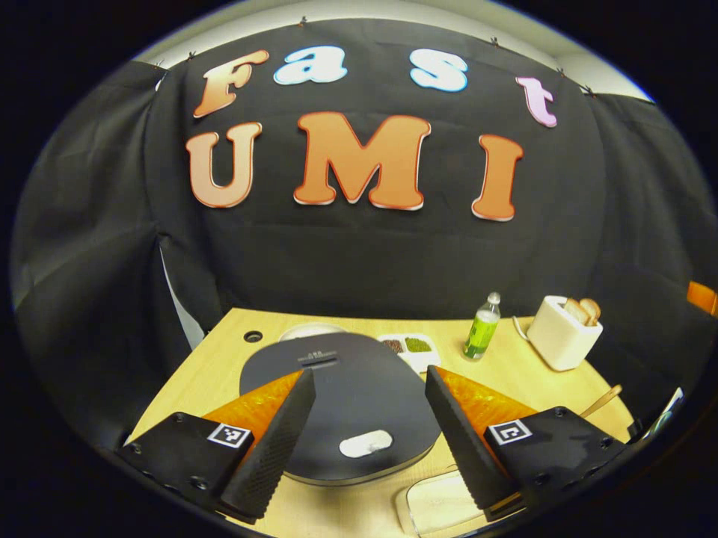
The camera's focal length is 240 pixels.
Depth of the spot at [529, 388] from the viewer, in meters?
around 0.390 meters
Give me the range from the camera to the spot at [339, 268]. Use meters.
around 0.720 meters
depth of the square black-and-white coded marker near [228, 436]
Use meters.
around 0.058 meters
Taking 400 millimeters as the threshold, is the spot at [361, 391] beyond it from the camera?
no
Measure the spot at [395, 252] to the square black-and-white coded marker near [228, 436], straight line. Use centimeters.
around 66.0 centimeters
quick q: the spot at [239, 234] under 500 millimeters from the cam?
no
